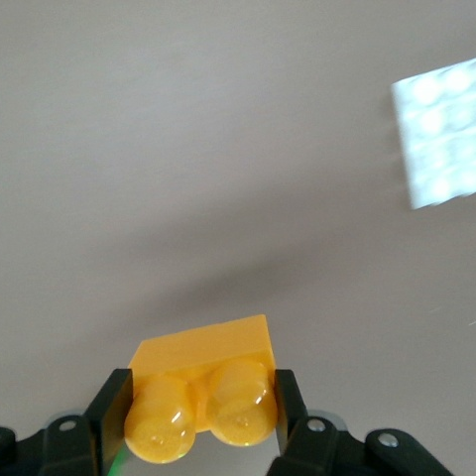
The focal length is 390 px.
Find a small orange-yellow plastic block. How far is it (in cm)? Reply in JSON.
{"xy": [202, 379], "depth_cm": 14.3}
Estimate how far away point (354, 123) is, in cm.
37.6
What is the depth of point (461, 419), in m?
0.464
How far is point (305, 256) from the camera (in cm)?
40.3
